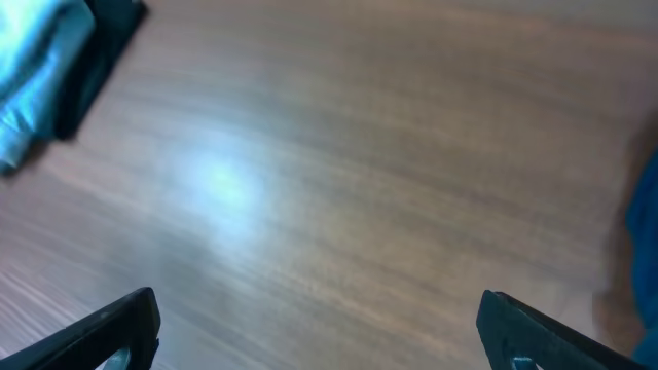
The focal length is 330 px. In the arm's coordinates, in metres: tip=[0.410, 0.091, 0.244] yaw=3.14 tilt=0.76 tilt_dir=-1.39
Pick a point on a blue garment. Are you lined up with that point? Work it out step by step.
Blue garment: at (643, 209)
Where the gripper would land if lowered vertically: (369, 297)
Gap right in the picture ≈ 0.244 m
Gap up in the picture ≈ 0.075 m
Picture right, in the arm's axes = (cos(yaw), sin(yaw)) = (cos(3.14), sin(3.14)) = (-1.000, 0.002)
Picture up, in the arm's axes = (-sin(yaw), cos(yaw)) = (-0.002, -1.000)
Move = gap right × picture right + gap up × picture up = 0.244 × (-1.000, 0.002) + 0.075 × (-0.002, -1.000) = (-0.244, -0.075) m
Goal = tip + move = (0.410, 0.091) + (-0.244, -0.075) = (0.166, 0.016) m
Length of the move = √((-0.244)² + (-0.075)²) = 0.255 m
Lined up (within 0.02 m)? 0.255 ≥ 0.02, so no
